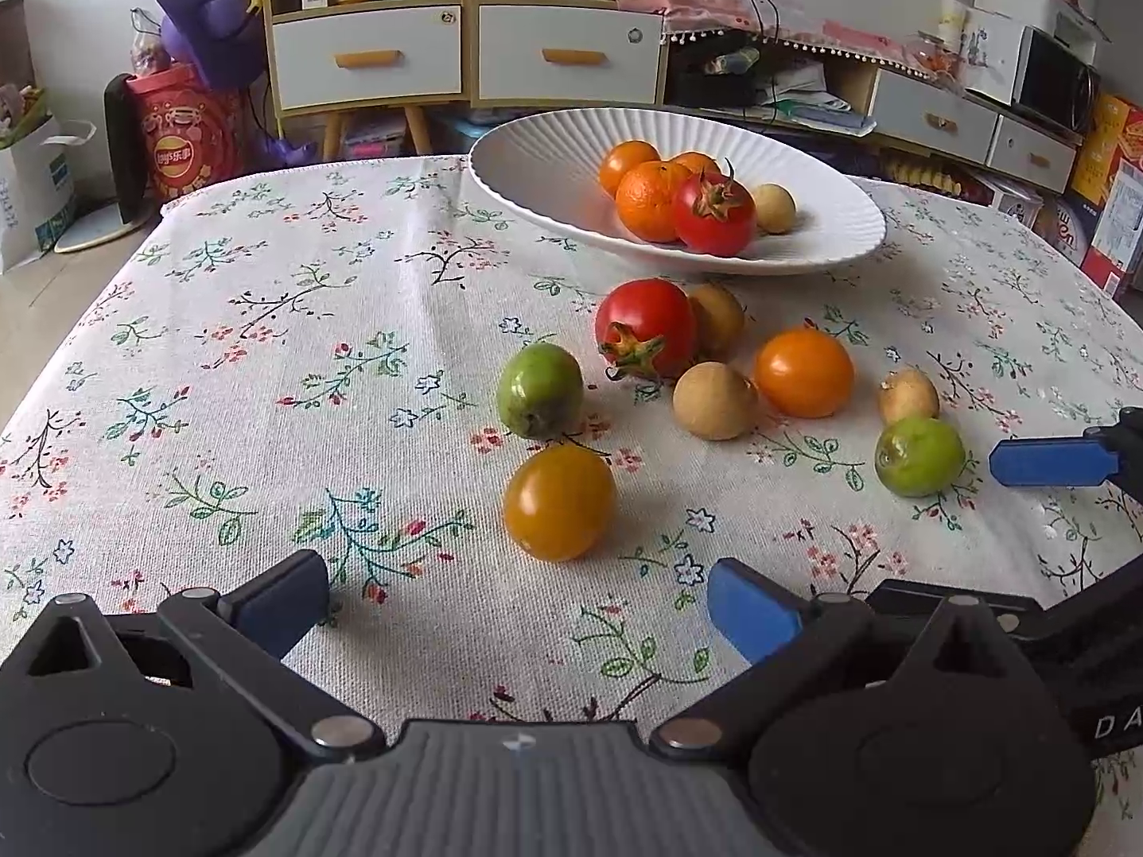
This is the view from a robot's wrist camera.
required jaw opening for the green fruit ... 2.7 cm
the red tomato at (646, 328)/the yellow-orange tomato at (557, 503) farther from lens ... The red tomato
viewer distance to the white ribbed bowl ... 29.2 cm
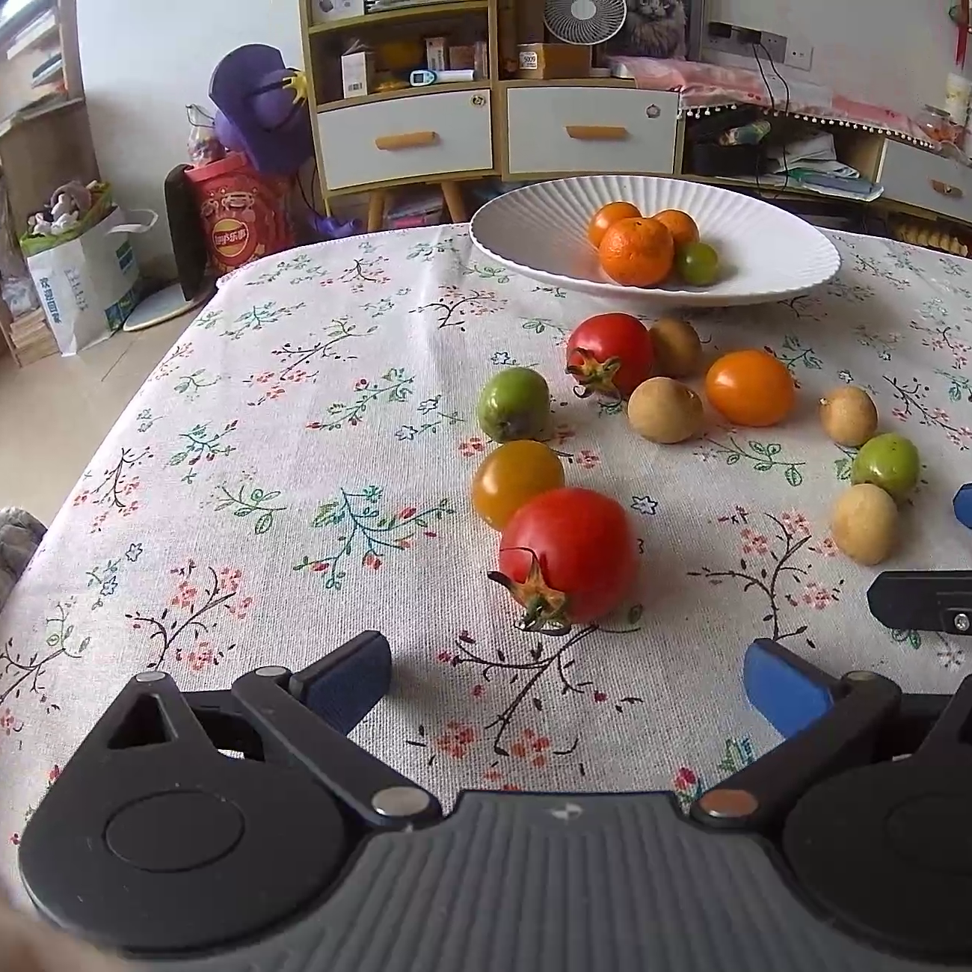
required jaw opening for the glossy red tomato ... 3.9 cm
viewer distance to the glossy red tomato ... 14.3 cm
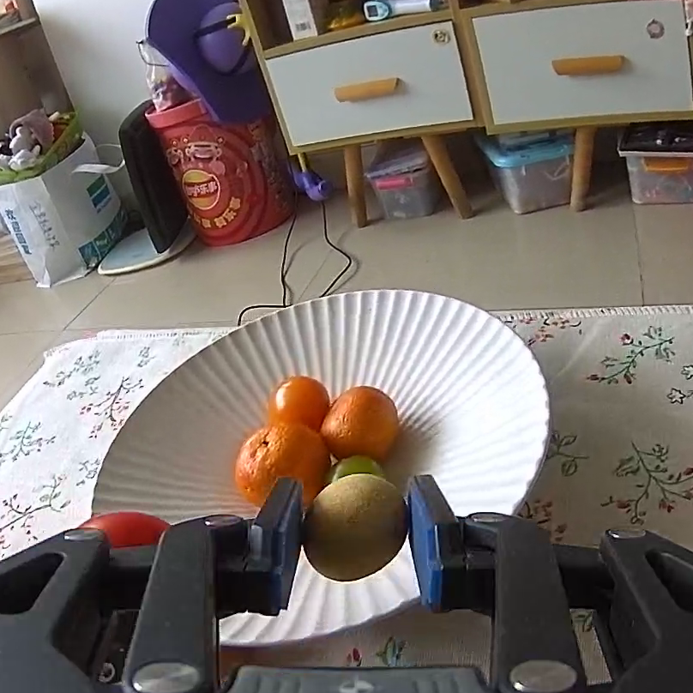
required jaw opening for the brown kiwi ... 2.2 cm
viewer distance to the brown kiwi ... 13.1 cm
